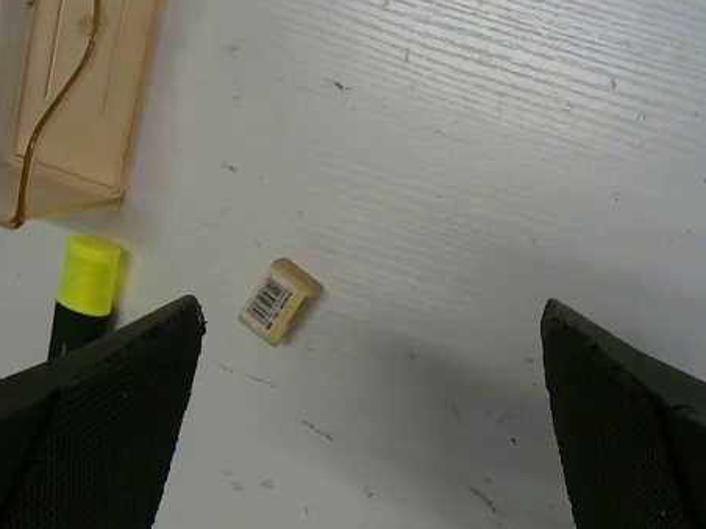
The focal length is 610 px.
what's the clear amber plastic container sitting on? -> the white tabletop
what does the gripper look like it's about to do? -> probably pick up the small tan piece with the barcode
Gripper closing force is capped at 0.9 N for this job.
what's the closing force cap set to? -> 0.9 N
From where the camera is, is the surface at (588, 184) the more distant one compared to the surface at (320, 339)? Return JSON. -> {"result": false}
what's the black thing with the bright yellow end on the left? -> It looks like a highlighter or marker pen.
